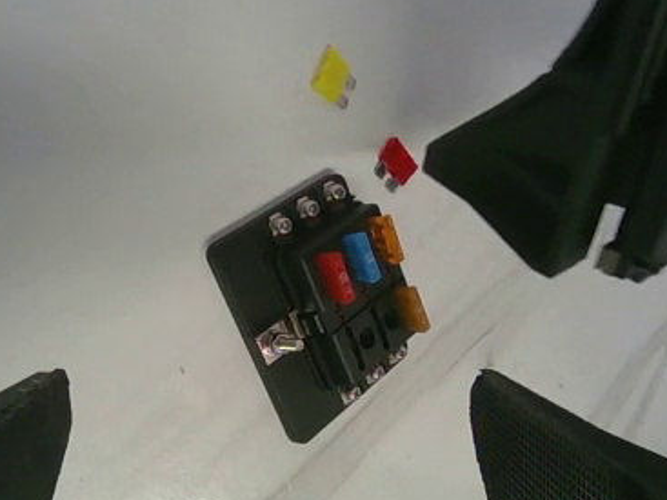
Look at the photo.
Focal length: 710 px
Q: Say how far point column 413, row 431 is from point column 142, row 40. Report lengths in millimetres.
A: 198 mm
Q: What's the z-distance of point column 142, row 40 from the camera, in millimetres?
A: 236 mm
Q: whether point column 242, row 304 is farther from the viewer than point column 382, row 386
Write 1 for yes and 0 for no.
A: 0
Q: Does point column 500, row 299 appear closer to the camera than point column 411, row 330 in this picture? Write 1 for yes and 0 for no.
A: 0
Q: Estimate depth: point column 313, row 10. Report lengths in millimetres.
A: 287 mm
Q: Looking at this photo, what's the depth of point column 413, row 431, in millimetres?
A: 318 mm
